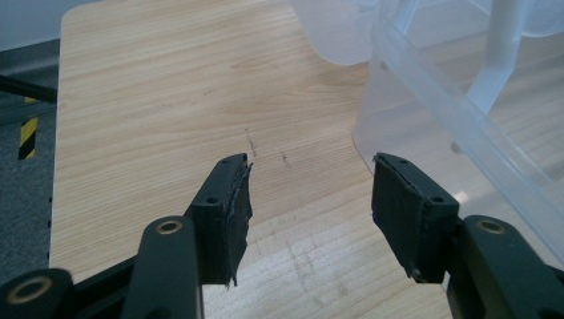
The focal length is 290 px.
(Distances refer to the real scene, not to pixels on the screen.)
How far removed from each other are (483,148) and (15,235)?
1111mm

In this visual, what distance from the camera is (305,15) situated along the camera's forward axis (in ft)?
1.062

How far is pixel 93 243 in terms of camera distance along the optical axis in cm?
19.1

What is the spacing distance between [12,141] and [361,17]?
4.004 ft

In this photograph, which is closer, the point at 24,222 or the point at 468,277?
the point at 468,277

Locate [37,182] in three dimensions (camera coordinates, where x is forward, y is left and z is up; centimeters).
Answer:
(89.9, 76.9, -7.5)

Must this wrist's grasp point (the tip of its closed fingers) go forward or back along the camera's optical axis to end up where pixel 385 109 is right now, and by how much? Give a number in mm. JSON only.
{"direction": "forward", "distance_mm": 64}

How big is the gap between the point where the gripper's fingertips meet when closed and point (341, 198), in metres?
0.099

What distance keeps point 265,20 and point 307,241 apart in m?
0.253

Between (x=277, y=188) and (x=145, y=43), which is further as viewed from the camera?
(x=145, y=43)

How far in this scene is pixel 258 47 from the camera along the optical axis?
0.981 ft

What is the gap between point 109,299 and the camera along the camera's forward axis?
0.062 meters

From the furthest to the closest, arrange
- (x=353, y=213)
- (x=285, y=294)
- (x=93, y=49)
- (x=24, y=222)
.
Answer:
(x=24, y=222) → (x=93, y=49) → (x=353, y=213) → (x=285, y=294)

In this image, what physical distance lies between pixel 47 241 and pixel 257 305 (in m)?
0.913

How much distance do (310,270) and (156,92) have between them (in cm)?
20.7

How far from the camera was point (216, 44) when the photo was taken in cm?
30.3

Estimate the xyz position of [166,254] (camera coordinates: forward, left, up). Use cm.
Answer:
(6.0, 2.4, -2.0)

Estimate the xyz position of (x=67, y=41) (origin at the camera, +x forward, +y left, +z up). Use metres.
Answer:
(0.310, 0.234, 0.127)

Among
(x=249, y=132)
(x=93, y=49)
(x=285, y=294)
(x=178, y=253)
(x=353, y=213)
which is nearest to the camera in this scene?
(x=178, y=253)

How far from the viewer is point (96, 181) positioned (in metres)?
0.217

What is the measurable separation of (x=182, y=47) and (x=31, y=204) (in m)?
0.895

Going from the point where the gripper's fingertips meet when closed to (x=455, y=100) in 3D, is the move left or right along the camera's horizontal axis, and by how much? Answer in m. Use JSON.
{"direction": "right", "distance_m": 0.061}

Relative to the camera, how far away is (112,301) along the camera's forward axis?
0.062 meters

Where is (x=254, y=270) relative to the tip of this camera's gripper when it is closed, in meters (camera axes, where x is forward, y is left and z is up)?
(0.066, 0.027, -0.062)

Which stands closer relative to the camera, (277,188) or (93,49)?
(277,188)

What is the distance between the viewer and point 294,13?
0.332m

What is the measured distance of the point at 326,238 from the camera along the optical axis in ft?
0.623
